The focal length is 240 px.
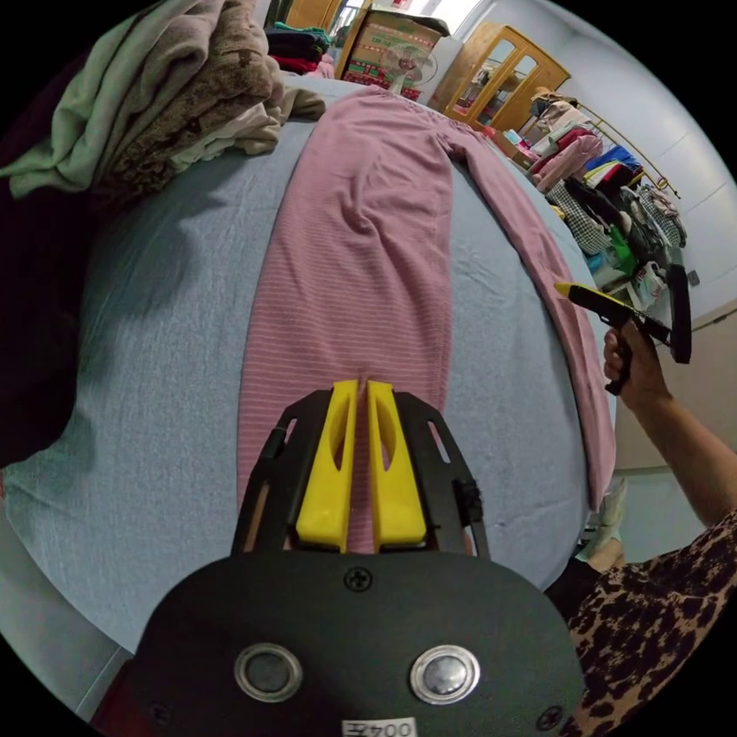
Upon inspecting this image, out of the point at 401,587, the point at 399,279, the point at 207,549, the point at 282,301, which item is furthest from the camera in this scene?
the point at 399,279

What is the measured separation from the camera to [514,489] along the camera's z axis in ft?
0.697

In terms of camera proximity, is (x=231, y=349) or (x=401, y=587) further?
(x=231, y=349)

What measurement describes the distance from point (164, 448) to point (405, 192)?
381 mm

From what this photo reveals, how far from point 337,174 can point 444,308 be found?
0.219 meters

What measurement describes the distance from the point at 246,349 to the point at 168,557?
0.171 metres

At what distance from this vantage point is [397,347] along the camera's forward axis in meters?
0.206

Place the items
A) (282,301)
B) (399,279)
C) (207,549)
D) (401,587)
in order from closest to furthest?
(401,587)
(207,549)
(282,301)
(399,279)

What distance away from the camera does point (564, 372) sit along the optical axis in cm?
29.8

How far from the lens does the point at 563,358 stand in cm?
30.7

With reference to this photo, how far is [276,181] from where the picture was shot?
22.9 centimetres

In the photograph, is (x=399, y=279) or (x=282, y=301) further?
(x=399, y=279)

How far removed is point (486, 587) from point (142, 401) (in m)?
0.217

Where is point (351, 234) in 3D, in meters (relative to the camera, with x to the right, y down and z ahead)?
(-0.016, -0.135, 0.227)

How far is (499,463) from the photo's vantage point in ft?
0.702

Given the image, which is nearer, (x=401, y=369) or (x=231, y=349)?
(x=231, y=349)

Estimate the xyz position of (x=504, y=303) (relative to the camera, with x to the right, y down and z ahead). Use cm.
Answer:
(17.4, -8.5, 28.4)

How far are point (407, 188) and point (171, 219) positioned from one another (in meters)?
0.291

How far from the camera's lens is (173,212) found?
178 millimetres

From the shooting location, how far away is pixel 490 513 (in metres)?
0.195

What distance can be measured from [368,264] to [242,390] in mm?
158

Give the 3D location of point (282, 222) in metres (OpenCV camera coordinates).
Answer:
(-0.081, -0.143, 0.205)

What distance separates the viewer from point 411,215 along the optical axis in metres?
0.267
